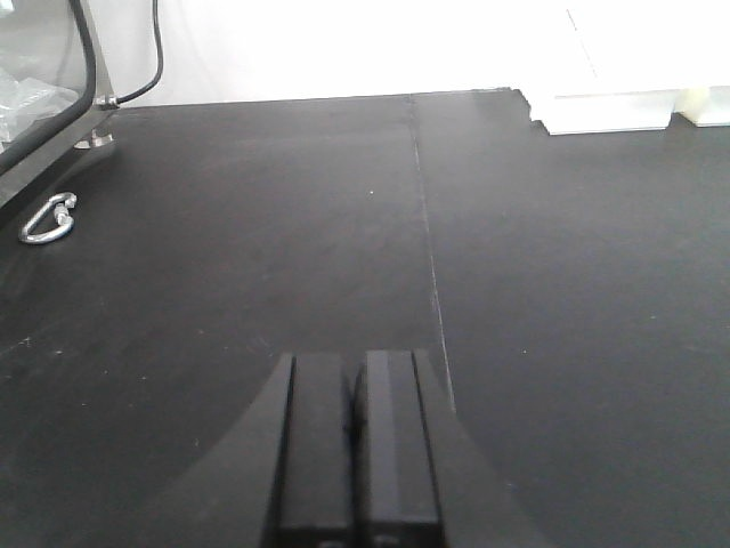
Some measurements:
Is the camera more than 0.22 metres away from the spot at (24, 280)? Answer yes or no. Yes
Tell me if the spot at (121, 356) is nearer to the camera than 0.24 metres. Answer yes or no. No
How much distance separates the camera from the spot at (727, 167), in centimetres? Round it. 54 centimetres
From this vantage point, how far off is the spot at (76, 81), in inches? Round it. 27 inches
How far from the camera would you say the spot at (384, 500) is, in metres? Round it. 0.07 metres
